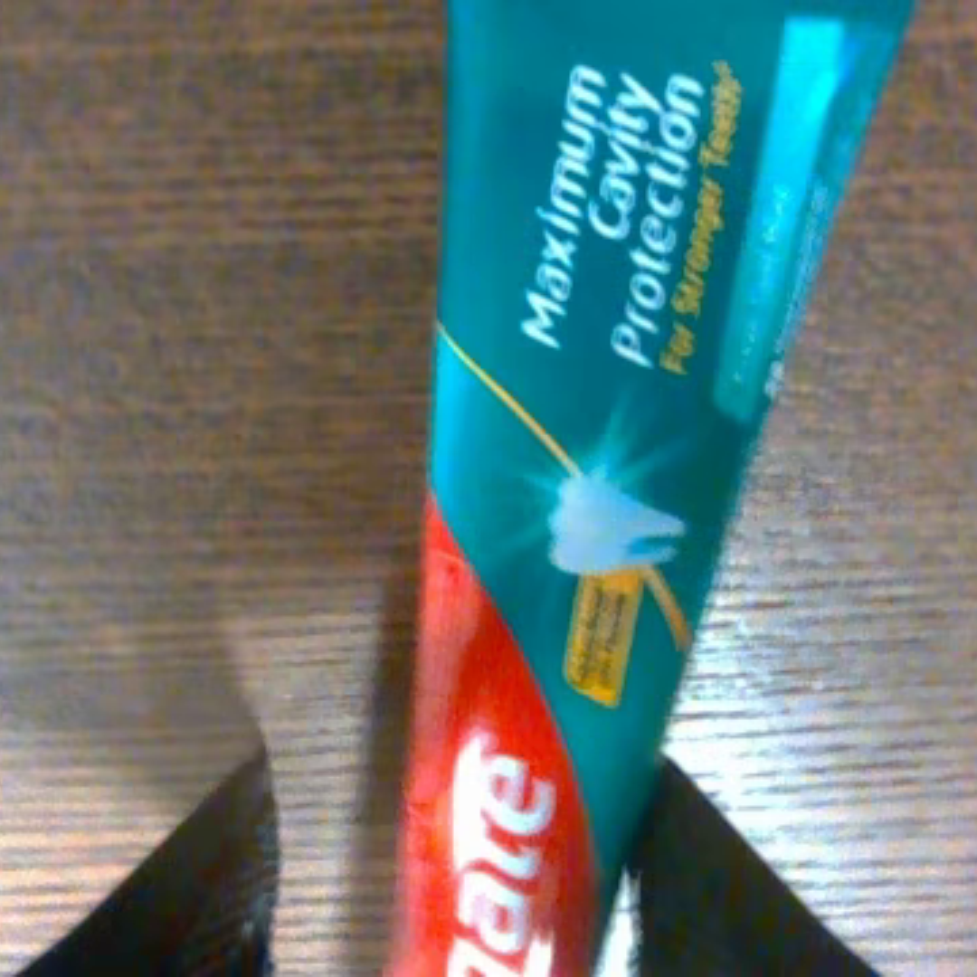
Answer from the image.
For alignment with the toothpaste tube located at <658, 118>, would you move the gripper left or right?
For the toothpaste tube located at <658, 118>, it's right.
